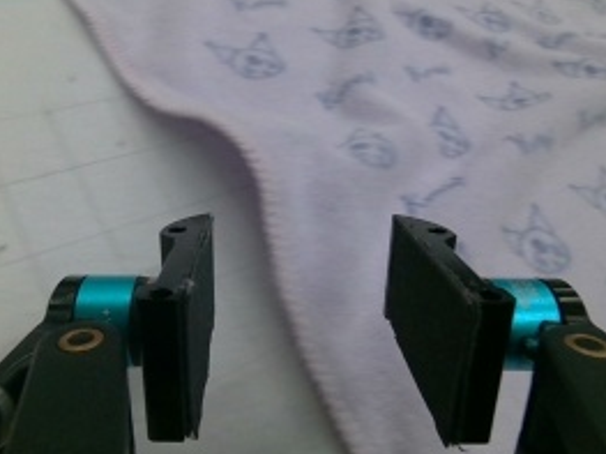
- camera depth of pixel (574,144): 24 cm
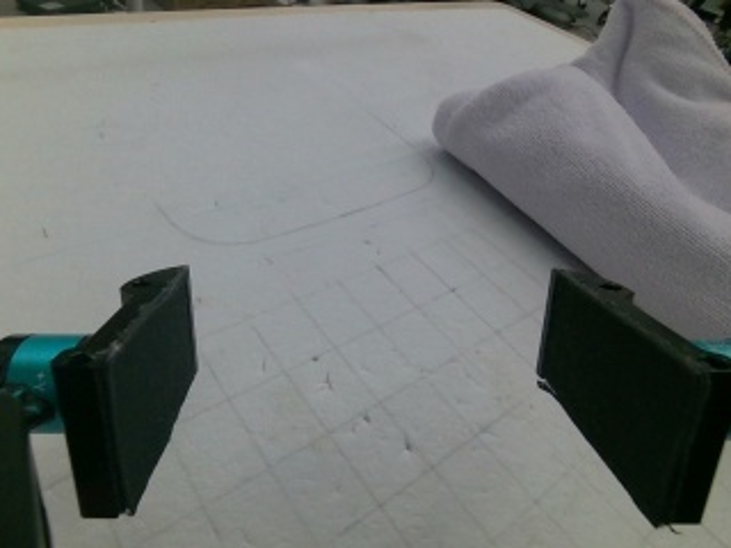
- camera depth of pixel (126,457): 7 cm
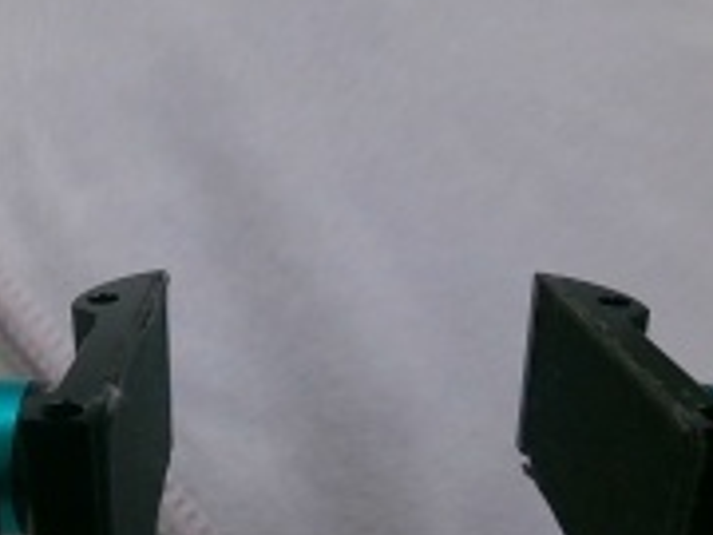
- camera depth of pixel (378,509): 14 cm
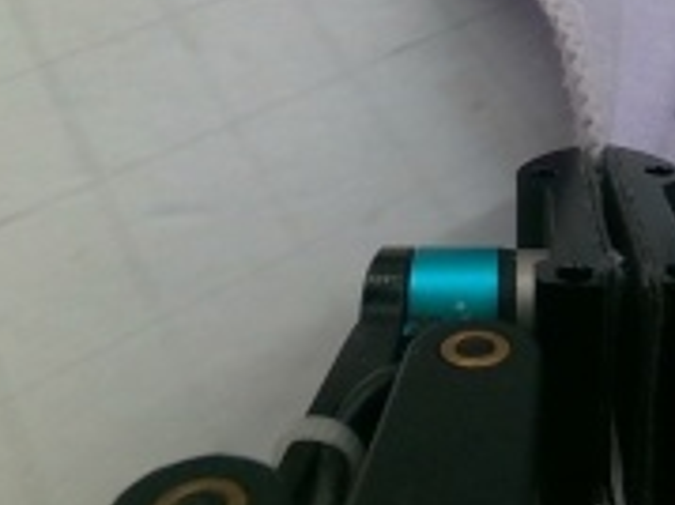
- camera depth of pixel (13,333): 11 cm
